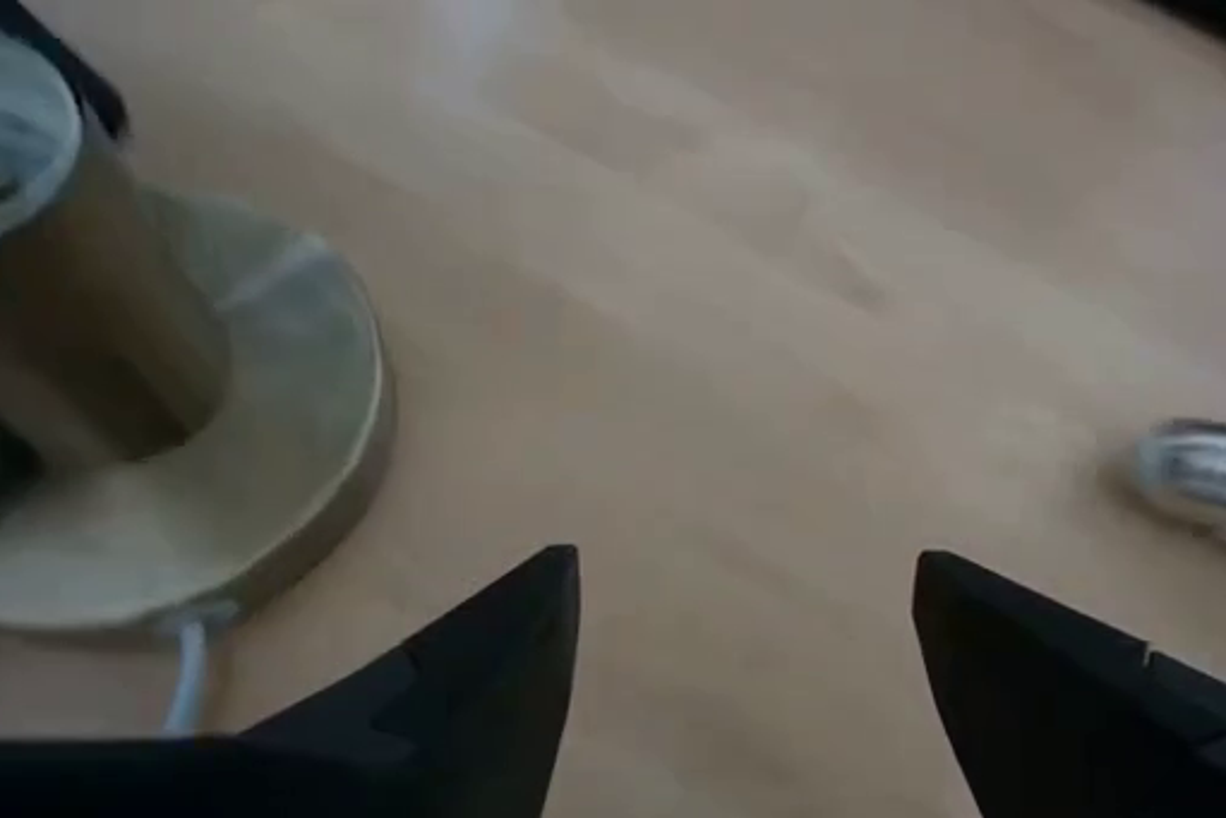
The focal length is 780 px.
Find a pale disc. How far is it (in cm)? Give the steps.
Pixel: (197, 526)
Endpoints: (90, 630), (326, 245)
Span in pixels = √((326 - 90)² + (630 - 245)²) = 452 px
True span ≈ 9.2 cm
Depth = focal length · true span / span in pixels = 780 · 9.2 / 452 = 15.9 cm
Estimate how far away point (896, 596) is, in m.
0.179
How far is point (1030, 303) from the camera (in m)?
0.224
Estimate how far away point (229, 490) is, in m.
0.152
